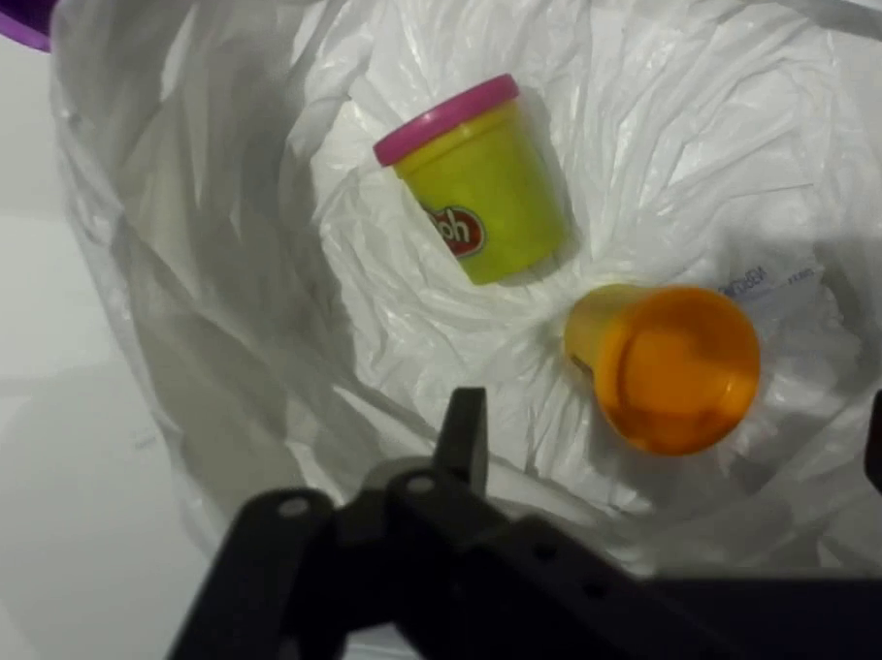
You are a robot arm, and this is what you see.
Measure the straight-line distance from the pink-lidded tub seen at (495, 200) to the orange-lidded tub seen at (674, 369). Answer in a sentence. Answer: Between the pink-lidded tub seen at (495, 200) and the orange-lidded tub seen at (674, 369), the distance is 7.4cm.
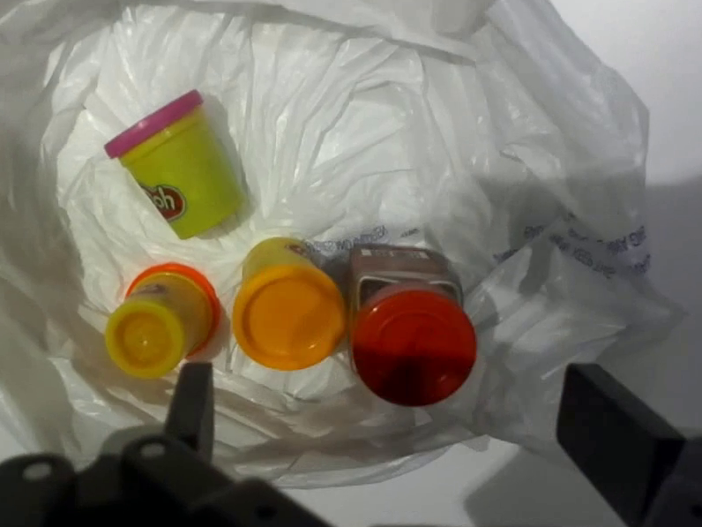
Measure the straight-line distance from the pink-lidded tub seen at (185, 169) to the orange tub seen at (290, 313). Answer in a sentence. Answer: Between the pink-lidded tub seen at (185, 169) and the orange tub seen at (290, 313), the distance is 7.9cm.
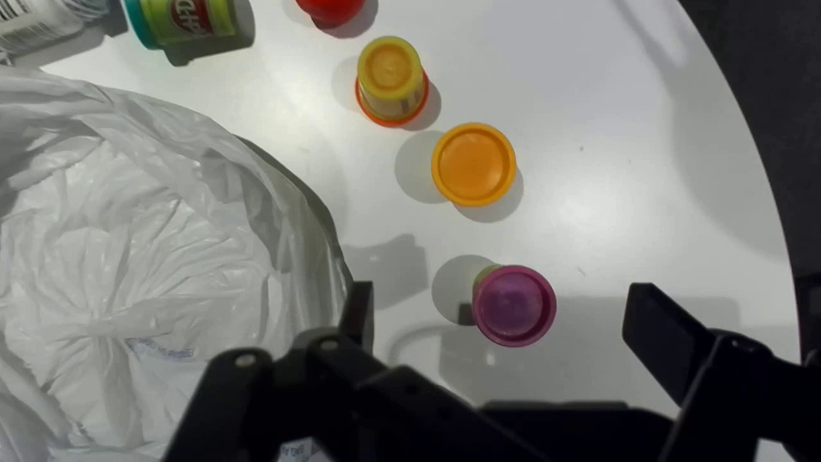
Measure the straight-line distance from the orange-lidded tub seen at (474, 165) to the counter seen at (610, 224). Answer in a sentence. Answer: Between the orange-lidded tub seen at (474, 165) and the counter seen at (610, 224), the distance is 12.3cm.
